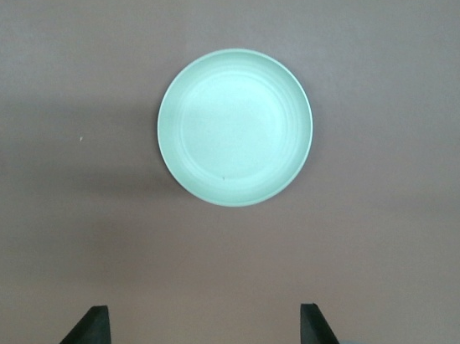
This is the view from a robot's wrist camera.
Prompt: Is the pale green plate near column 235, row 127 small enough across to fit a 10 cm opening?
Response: No.

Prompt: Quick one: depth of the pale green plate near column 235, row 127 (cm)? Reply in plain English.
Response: In camera coordinates, the pale green plate near column 235, row 127 has a depth of 48.5 cm.

